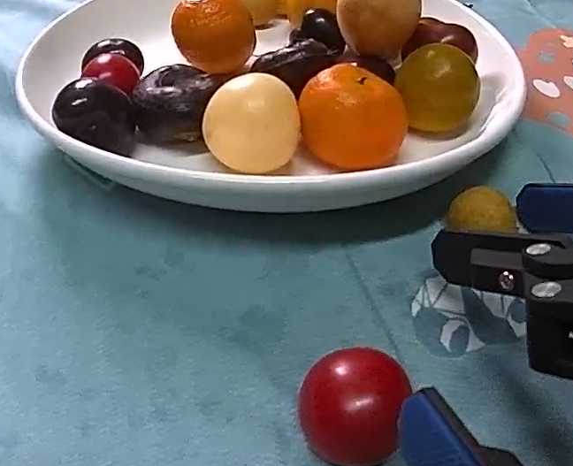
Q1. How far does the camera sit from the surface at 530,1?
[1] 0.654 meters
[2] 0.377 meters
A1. 2

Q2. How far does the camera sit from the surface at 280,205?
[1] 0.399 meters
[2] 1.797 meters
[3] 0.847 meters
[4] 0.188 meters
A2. 4

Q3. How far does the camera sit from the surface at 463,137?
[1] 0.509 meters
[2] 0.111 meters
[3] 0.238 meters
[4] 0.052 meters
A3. 3

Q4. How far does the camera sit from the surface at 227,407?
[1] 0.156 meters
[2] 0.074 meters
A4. 1

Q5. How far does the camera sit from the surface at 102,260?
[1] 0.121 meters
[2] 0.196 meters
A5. 2

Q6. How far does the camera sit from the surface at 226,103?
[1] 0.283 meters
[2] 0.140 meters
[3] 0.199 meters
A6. 3

